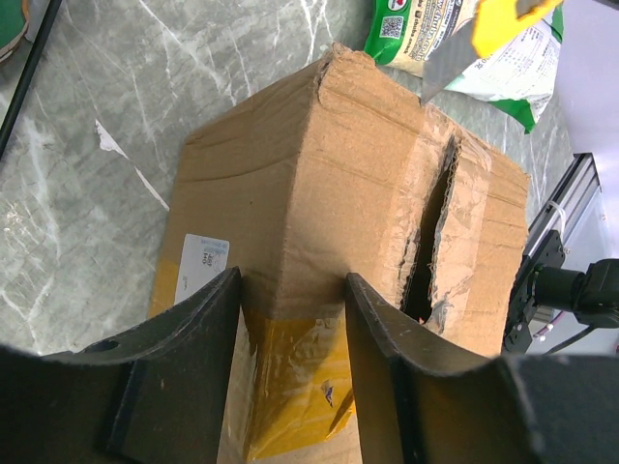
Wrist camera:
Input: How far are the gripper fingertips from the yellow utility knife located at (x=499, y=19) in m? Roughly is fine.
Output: 0.13
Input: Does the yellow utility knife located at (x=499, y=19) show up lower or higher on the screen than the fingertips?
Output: higher
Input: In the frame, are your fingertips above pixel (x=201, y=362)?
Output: yes
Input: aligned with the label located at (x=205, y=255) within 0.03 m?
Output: no
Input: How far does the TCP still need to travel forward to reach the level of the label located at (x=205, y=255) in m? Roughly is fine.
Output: 0.03
